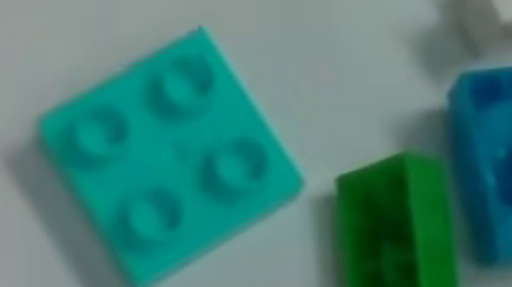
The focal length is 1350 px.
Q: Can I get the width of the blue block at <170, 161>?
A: 31 mm
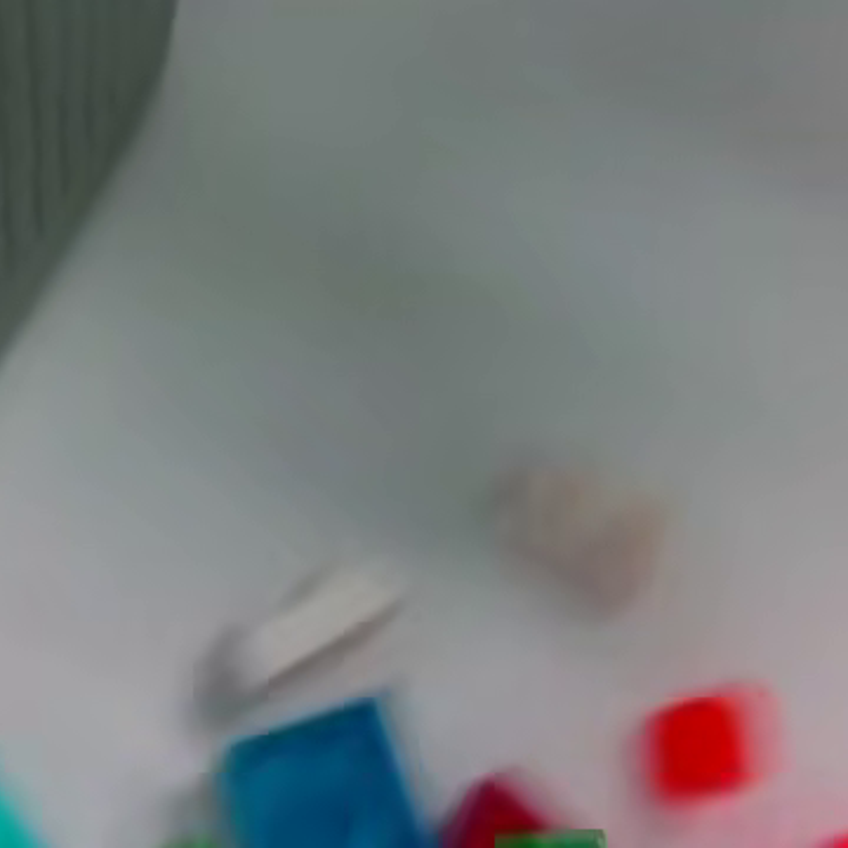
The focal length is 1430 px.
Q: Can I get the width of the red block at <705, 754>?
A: 24 mm
